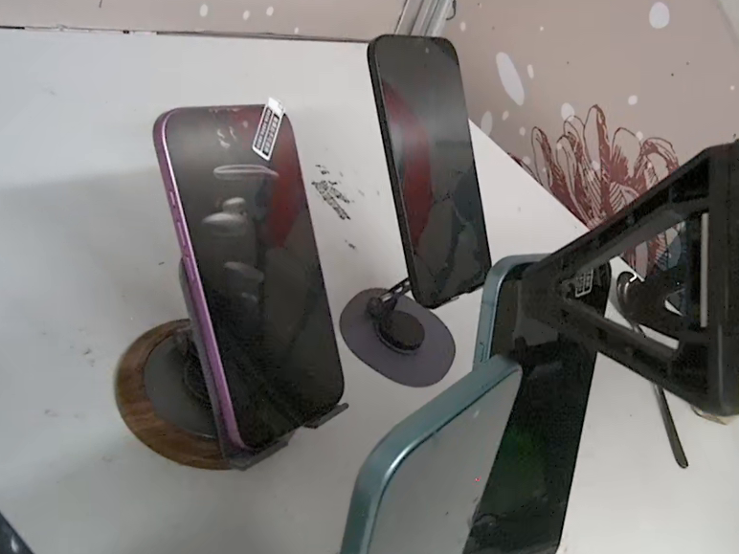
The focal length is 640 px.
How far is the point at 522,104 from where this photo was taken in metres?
0.80

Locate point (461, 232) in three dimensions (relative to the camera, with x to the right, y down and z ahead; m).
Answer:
(0.062, -0.026, 0.410)

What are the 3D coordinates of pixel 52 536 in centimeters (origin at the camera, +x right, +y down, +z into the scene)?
(-12.9, 10.3, 29.1)

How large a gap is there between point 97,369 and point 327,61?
466 mm

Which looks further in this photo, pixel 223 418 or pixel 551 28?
pixel 551 28

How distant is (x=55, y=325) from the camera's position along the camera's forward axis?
369 millimetres

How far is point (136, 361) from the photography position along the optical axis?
0.36m

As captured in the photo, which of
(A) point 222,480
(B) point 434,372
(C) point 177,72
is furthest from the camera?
(C) point 177,72

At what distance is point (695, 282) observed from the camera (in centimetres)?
16.5

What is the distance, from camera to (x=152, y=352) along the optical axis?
0.36 metres

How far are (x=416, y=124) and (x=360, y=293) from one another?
132mm

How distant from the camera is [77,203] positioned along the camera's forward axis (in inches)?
17.37

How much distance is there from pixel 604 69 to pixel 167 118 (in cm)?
57.3

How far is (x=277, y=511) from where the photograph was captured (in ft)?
1.08

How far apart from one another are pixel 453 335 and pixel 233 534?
219mm

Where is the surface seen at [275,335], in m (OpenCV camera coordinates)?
(-0.042, 0.027, 0.325)

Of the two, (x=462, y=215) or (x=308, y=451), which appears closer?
(x=308, y=451)

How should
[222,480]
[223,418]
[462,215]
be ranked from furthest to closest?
[462,215]
[222,480]
[223,418]

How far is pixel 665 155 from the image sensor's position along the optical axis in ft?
2.24

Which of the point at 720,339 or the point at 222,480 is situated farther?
the point at 222,480

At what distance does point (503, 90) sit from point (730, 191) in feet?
2.30

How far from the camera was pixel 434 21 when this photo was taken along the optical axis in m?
0.86

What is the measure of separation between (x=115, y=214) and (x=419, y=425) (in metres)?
0.34
